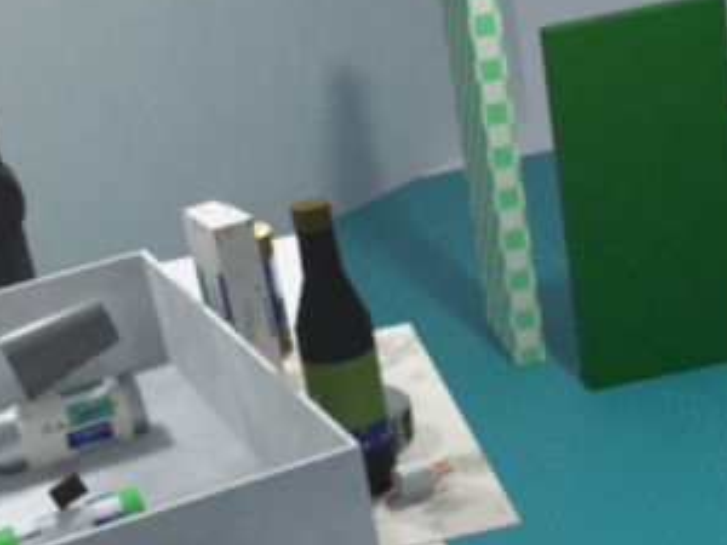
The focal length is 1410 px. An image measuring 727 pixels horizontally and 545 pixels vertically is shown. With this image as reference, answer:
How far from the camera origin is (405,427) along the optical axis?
1.160 meters

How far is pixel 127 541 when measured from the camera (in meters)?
0.852

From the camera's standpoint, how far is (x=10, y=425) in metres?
1.221

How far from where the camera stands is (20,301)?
139.8 cm

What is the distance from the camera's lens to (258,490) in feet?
2.880

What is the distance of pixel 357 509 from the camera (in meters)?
0.908

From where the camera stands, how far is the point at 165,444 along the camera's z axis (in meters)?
1.251

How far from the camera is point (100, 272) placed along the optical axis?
1.423m

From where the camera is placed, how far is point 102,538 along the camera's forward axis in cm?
84.6
